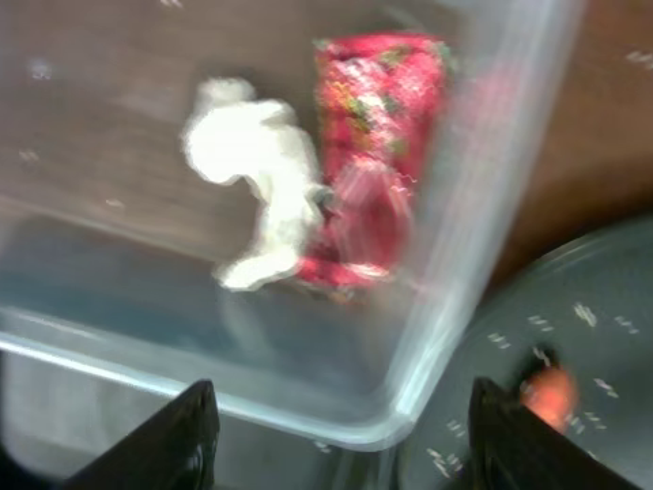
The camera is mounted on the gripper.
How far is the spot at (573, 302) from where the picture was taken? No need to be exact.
236 millimeters
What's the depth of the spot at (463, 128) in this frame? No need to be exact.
214 millimeters
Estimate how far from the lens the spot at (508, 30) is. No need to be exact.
206 millimeters
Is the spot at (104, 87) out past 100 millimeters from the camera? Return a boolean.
True
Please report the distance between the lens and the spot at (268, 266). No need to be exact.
228 millimeters
